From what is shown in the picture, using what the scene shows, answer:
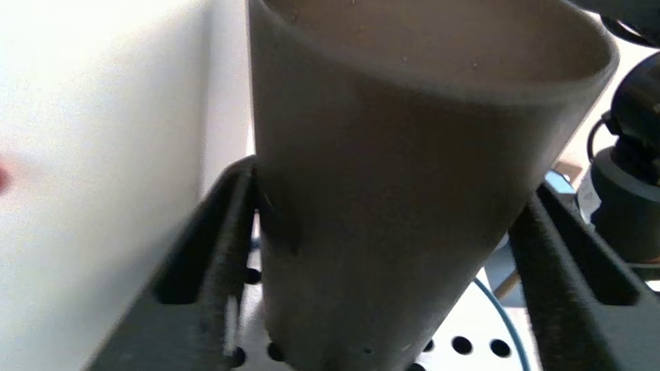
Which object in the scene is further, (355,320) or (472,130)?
(355,320)

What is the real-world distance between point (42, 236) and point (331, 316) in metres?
0.079

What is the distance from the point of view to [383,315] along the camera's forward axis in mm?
125

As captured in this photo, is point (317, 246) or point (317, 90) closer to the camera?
point (317, 90)

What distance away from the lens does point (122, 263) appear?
0.111 metres

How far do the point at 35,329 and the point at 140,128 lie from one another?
0.055 meters

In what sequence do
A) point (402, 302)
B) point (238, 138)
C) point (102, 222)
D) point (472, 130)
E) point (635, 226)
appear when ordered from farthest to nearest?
point (635, 226) > point (238, 138) > point (402, 302) > point (102, 222) > point (472, 130)

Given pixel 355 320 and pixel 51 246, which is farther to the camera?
pixel 355 320

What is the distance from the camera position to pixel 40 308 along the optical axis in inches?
3.96

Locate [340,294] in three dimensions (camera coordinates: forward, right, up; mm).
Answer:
(122, 3, -31)

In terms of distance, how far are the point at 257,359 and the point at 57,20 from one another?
135 mm

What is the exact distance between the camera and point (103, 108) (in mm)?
87

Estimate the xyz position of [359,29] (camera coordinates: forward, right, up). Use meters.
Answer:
(0.148, 0.010, 0.053)

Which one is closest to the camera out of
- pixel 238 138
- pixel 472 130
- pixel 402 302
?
pixel 472 130

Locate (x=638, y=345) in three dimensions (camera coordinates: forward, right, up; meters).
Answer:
(0.079, 0.058, -0.030)

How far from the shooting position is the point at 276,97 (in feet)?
0.308

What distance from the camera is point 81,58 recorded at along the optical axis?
79 millimetres

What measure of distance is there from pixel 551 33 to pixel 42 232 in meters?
0.139

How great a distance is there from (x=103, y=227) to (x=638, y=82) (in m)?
0.368

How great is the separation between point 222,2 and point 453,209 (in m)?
0.078

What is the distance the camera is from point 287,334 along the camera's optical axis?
155 mm

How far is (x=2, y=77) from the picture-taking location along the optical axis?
0.072m

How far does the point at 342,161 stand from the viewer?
89 millimetres
